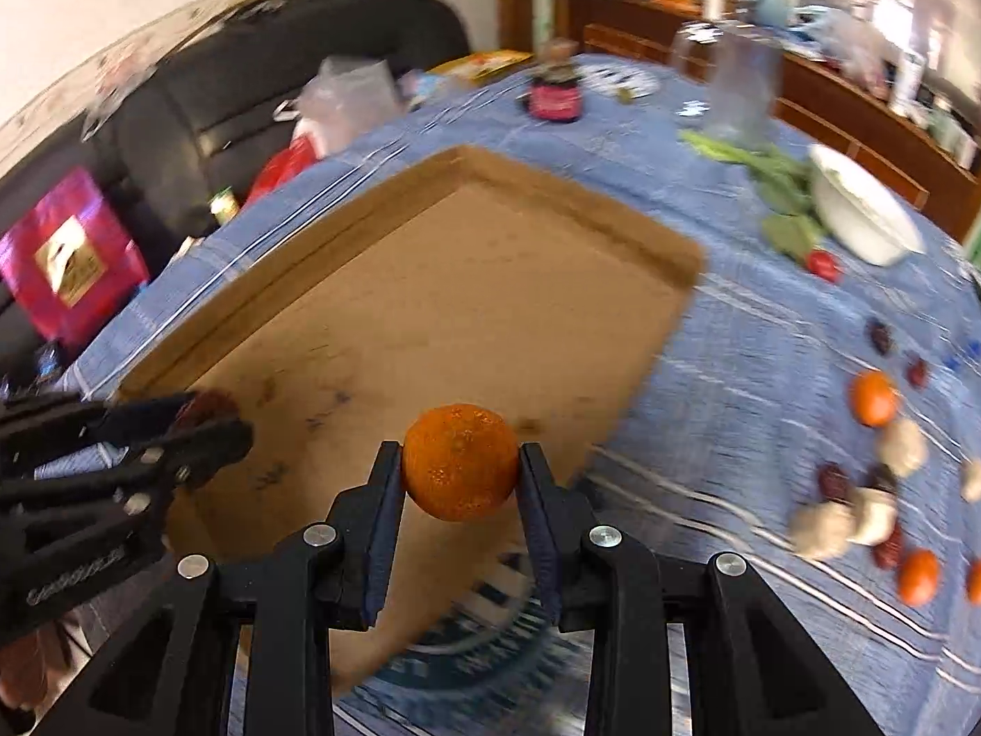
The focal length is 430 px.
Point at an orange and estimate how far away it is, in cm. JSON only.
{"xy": [460, 463], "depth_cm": 10.4}
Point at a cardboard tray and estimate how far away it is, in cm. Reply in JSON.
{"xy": [479, 279], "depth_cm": 26.0}
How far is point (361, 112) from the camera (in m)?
0.698
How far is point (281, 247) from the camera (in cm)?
24.5
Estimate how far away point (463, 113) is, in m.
0.401
